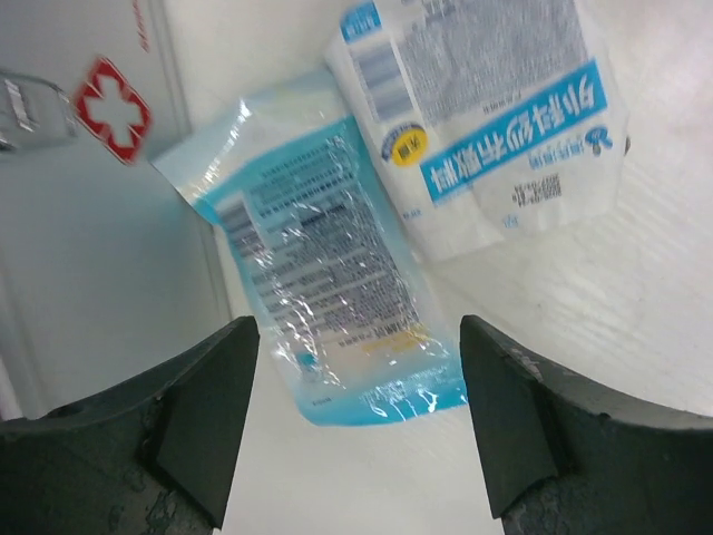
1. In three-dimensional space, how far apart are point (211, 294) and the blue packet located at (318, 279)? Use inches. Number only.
2.4
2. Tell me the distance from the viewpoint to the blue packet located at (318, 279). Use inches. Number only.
8.6
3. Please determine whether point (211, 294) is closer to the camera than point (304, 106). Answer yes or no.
no
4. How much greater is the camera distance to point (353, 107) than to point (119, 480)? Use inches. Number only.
4.6
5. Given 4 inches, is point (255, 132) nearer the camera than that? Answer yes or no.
no
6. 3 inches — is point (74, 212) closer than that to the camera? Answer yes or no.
no
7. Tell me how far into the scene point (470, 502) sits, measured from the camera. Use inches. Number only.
9.5
